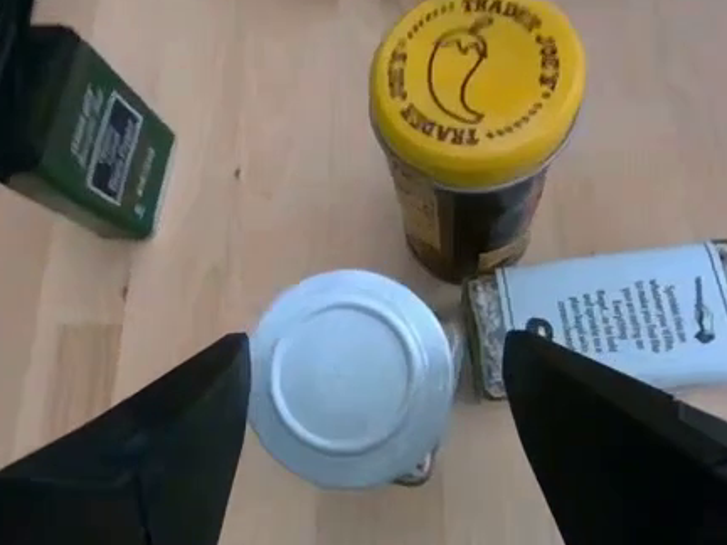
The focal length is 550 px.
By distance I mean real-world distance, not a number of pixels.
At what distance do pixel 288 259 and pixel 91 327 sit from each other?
0.10m

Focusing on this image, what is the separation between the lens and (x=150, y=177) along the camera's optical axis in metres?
0.25

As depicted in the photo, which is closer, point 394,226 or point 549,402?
point 549,402

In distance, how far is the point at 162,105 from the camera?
27.5 centimetres

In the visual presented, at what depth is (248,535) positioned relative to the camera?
0.21 meters

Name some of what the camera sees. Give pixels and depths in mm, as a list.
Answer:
- fallen bottle [655, 317]: 168 mm
- yellow-lidded jar [477, 121]: 122 mm
- upright white-capped bottle [355, 374]: 115 mm

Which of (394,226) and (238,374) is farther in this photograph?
(394,226)

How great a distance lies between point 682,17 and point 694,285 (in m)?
0.14

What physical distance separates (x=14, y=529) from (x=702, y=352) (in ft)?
0.58

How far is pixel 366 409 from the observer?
0.11m

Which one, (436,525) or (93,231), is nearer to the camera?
(436,525)

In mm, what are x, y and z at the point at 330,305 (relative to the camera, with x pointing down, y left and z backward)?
(7, 8, -123)

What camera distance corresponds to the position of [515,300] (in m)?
0.18

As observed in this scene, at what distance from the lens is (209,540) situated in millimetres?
80

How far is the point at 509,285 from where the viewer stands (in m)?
0.18

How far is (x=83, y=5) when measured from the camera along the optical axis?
0.999 feet

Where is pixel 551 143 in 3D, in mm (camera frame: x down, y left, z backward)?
(-29, -41, -123)

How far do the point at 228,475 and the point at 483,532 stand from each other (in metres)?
0.14
